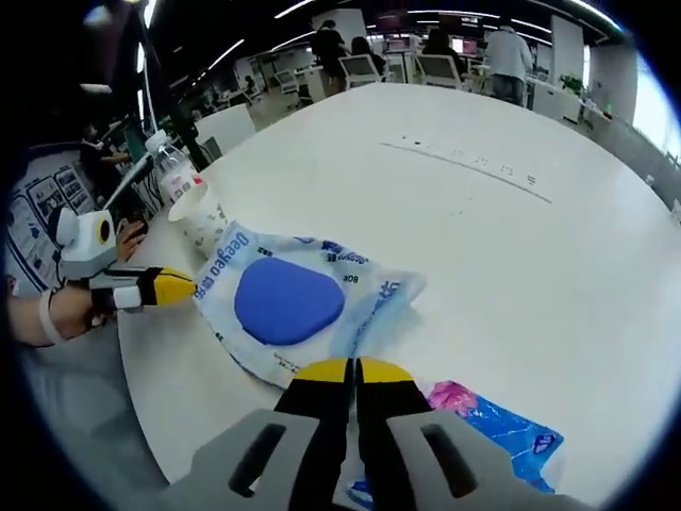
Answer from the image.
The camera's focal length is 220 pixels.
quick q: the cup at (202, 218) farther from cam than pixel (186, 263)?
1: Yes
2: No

2

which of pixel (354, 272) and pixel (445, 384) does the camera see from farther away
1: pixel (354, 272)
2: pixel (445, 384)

1

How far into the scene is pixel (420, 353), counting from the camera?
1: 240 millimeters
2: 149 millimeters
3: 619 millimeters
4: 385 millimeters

2

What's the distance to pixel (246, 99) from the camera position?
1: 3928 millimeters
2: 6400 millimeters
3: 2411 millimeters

1

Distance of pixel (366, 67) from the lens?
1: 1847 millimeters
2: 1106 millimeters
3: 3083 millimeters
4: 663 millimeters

1

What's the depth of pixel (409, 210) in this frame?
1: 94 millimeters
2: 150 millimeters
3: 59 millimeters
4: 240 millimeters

4

